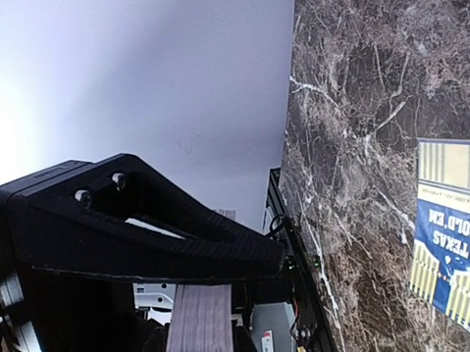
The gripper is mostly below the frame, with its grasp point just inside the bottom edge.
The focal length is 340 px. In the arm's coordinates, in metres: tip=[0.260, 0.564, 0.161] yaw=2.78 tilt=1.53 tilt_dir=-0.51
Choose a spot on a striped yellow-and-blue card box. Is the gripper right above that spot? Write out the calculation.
Striped yellow-and-blue card box: pixel (467, 235)
Where the gripper would land: (199, 340)
Error right in the picture: about -0.027 m (measured parallel to the ground, though from here the point appears right of the landing spot)
Error up in the picture: about 0.011 m
Picture right, in the arm's axes = (cos(yaw), sin(yaw)) = (cos(2.78), sin(2.78)) = (-0.935, 0.354)
Picture up, in the arm's axes = (-sin(yaw), cos(yaw)) = (-0.354, -0.935)
Move = error right * picture right + error up * picture up = -0.027 * (-0.935, 0.354) + 0.011 * (-0.354, -0.935) = (0.021, -0.020) m
New position = tip + move = (0.260, 0.564) + (0.021, -0.020) = (0.281, 0.544) m
Length of the move = sqrt(0.021^2 + (-0.020)^2) = 0.029 m
Lined up (within 0.02 m)? 0.029 >= 0.02, so no
